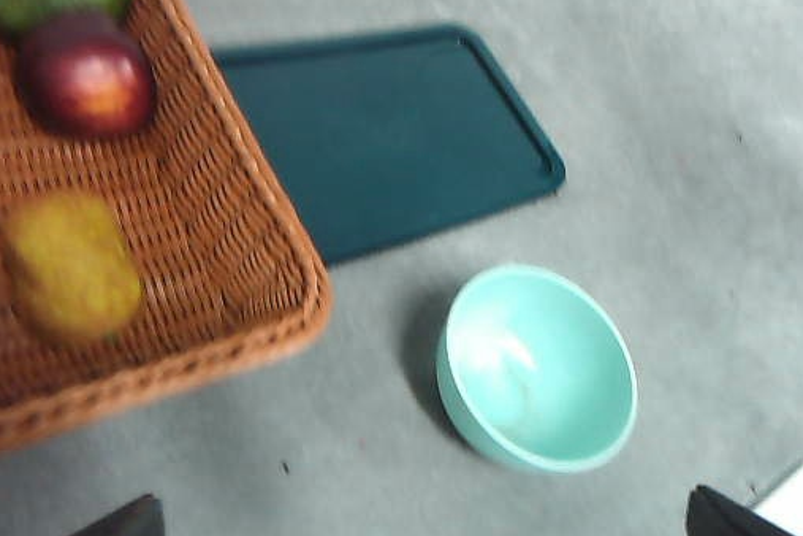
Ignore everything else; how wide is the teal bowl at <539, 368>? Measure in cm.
12.0 cm

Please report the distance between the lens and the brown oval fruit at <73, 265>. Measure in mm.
308 mm

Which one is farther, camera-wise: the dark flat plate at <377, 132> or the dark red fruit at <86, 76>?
the dark flat plate

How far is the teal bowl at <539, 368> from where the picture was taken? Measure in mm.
459 mm

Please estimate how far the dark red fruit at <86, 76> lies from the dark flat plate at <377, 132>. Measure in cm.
19.5 cm

